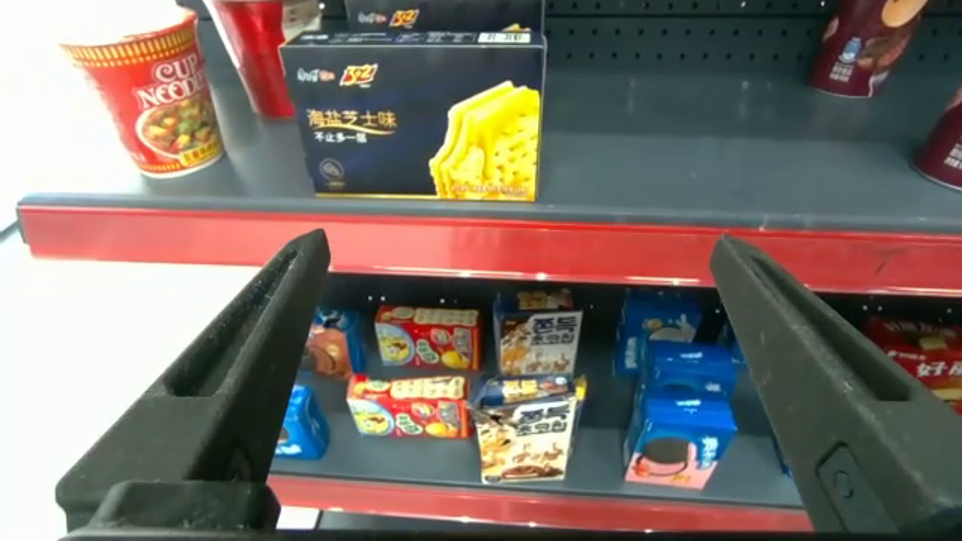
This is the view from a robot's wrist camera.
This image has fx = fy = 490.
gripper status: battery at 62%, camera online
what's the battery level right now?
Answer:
the battery is at 62%.
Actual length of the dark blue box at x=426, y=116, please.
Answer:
6.3 inches
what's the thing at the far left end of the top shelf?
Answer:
a red cup of instant noodles
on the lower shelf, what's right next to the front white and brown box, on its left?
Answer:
a red snack box
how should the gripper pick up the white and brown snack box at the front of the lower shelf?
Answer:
grip it gently by its sides so the cardboard doesn't get crushed.
